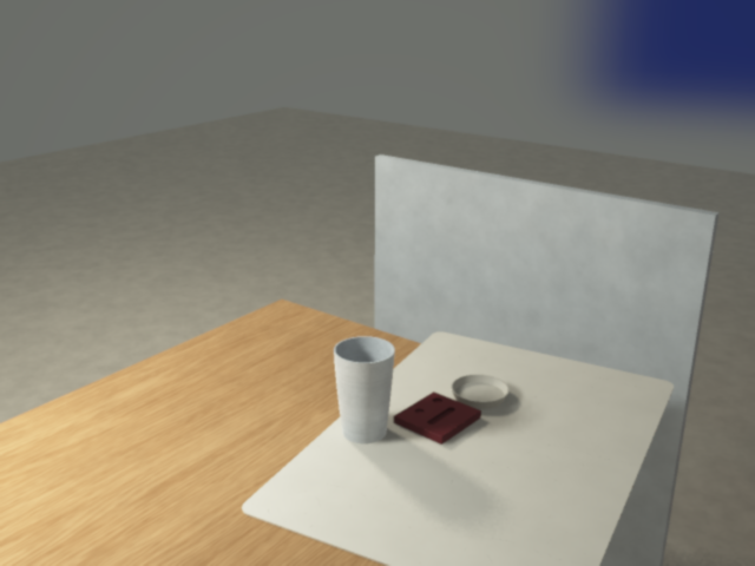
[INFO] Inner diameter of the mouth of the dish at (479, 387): 8.1 centimeters
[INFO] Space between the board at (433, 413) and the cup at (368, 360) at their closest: 1.5 centimeters
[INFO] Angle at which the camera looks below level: 21°
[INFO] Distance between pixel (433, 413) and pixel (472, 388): 11.0 centimeters
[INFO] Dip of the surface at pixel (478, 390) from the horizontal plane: 0°
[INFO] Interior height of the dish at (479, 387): 1.1 centimeters
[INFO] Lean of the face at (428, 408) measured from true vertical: 89°
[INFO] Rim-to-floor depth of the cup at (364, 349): 11.8 centimeters
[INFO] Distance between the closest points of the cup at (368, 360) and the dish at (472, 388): 12.2 centimeters
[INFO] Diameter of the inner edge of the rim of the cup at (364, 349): 7.7 centimeters
